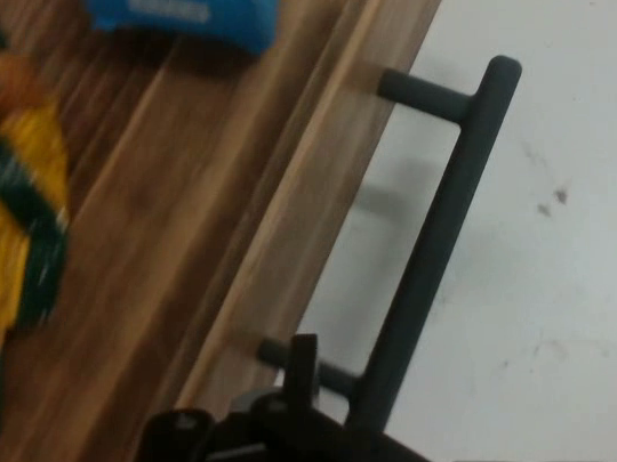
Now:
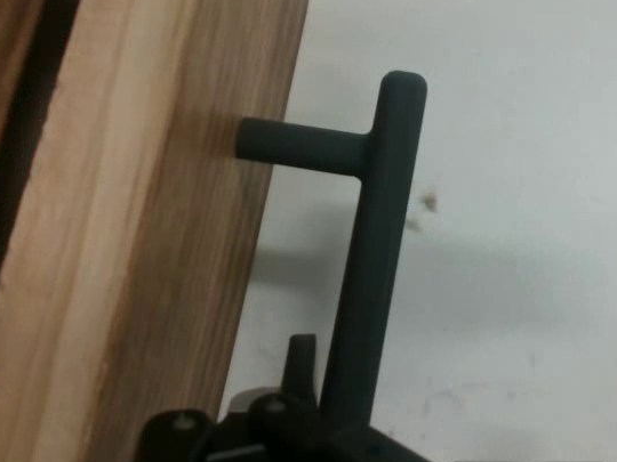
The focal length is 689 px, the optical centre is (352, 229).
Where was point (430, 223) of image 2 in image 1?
[559, 211]
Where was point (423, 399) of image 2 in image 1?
[534, 343]
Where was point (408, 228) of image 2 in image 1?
[540, 212]
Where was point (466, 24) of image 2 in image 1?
[611, 68]
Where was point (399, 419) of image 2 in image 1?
[513, 354]
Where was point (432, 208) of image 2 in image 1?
[563, 201]
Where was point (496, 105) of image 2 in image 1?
out of view
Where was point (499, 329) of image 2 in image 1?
[604, 302]
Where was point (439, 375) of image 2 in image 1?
[549, 328]
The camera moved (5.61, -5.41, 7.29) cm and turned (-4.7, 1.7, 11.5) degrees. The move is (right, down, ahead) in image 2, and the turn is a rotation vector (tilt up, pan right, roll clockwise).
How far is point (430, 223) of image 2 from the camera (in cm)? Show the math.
In image 1: (559, 211)
Lens distortion: small
With the camera's turn undone = (559, 211) rotated by (4.7, -1.7, -11.5) degrees = (525, 116)
Shift in y = 116 - 223 = -107 px
Pixels from centre = 116 - 229 = -113 px
Depth = (focal length · move down - pixels from centre · move ahead) / shift = (689 · (-5.41) - (-113) · 7.29) / (-107) = (-3727.49 - (-823.77)) / (-107) = -2903.72 / (-107) = 27.1 cm
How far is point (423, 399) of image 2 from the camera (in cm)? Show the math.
In image 1: (534, 343)
Lens distortion: small
With the camera's turn undone = (534, 343) rotated by (4.7, -1.7, -11.5) degrees = (524, 250)
Shift in y = 250 - 399 = -149 px
Pixels from centre = 250 - 229 = 21 px
Depth = (focal length · move down - pixels from centre · move ahead) / shift = (689 · (-5.41) - 21 · 7.29) / (-149) = (-3727.49 - 153.09) / (-149) = -3880.58 / (-149) = 26.0 cm
